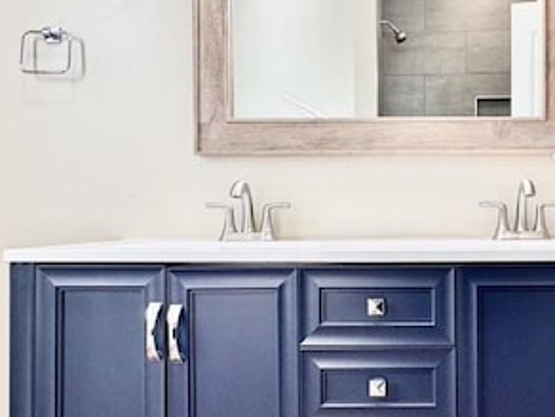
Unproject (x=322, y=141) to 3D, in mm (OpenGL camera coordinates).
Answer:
(133, 192, -2079)

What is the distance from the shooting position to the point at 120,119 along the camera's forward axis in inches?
87.2

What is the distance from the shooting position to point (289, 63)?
2.10m

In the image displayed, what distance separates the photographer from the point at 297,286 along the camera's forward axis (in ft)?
5.16

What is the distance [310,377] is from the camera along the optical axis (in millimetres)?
1566

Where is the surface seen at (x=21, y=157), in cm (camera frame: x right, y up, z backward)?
(-73, 15, -227)

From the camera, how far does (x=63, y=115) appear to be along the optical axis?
2244mm

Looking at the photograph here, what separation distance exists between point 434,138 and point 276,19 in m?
0.57

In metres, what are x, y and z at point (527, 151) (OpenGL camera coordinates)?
(0.72, 0.17, -1.97)

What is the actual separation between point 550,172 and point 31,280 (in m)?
1.37

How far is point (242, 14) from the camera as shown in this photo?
212 centimetres

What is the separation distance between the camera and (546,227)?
196cm

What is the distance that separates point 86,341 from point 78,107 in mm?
845

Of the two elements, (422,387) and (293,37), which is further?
(293,37)

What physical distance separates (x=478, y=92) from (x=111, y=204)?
3.67 feet

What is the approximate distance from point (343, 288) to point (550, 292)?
17.8 inches

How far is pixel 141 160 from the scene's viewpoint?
2201 mm

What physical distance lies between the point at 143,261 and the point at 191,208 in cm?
55

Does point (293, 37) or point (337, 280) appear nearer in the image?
point (337, 280)

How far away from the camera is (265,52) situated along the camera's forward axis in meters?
2.11

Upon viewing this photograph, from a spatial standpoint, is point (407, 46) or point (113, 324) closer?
point (113, 324)
